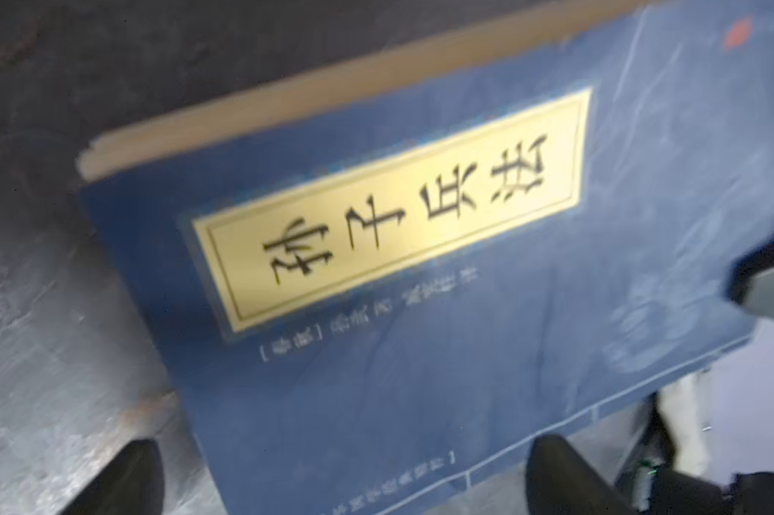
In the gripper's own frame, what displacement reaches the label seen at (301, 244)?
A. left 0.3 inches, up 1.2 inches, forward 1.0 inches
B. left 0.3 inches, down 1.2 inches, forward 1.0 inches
A
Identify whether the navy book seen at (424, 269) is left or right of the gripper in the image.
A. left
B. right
B
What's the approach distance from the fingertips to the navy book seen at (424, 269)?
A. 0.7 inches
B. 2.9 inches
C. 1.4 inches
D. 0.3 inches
C
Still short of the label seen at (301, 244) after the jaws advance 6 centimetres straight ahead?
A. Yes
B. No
B
